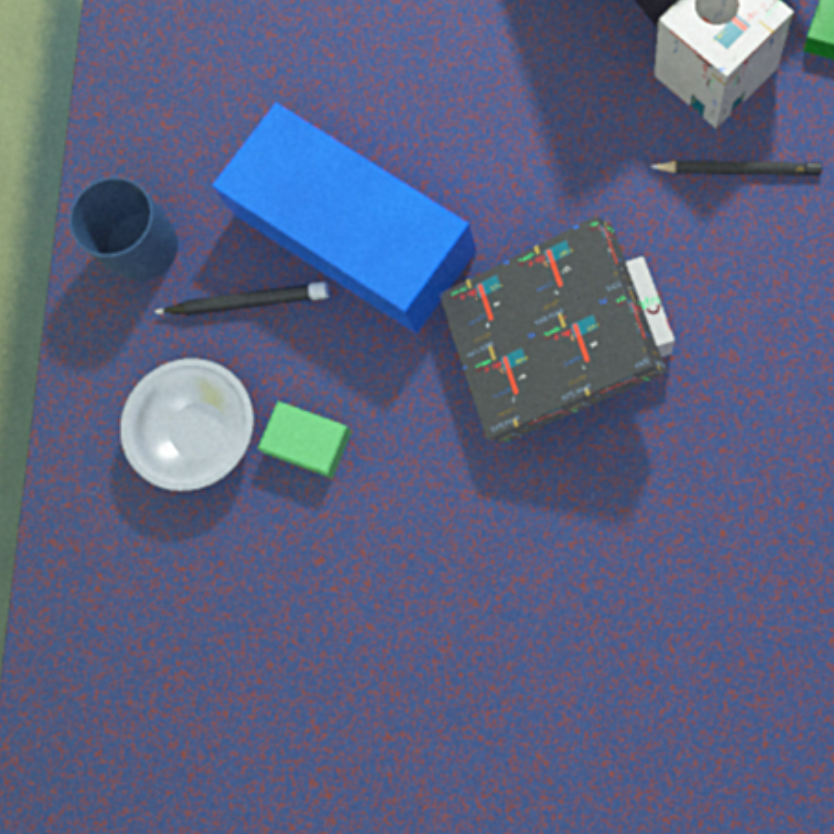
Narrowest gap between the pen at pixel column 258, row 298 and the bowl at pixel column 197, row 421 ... 4.0 cm
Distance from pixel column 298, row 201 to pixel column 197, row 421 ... 16.0 cm
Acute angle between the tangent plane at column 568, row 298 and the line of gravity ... 68 deg
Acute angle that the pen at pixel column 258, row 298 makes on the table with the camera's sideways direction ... 5 deg
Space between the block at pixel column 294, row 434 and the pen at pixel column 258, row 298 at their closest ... 7.1 cm
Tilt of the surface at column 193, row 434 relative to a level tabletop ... 0 deg
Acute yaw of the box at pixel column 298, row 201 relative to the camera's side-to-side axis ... 36 deg
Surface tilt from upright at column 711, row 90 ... 0 deg
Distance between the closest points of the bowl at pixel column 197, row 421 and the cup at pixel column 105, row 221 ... 6.9 cm
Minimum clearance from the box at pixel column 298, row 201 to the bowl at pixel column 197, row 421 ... 9.1 cm
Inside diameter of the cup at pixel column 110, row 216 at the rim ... 5.2 cm
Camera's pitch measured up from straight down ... 15 deg
